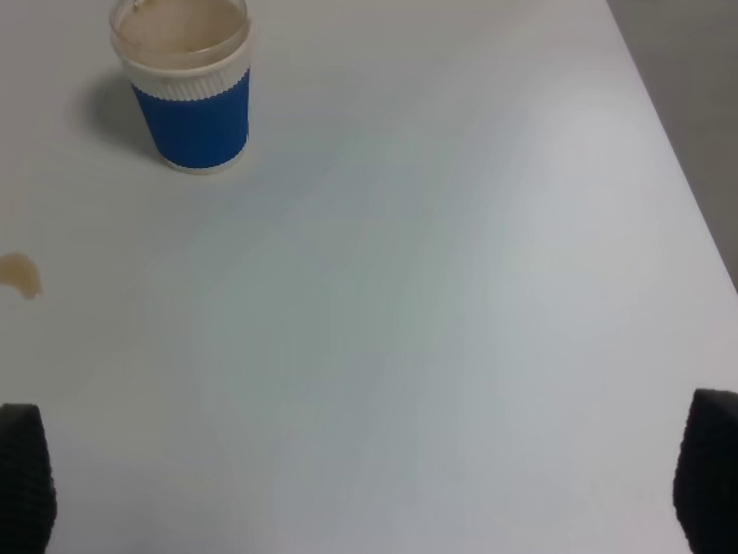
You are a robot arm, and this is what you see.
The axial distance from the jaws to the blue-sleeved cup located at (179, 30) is 36.1 centimetres.
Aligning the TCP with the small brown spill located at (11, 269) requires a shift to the left.
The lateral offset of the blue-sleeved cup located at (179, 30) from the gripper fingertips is 9.9 centimetres to the left.
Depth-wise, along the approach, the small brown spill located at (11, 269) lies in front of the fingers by 28.5 centimetres.
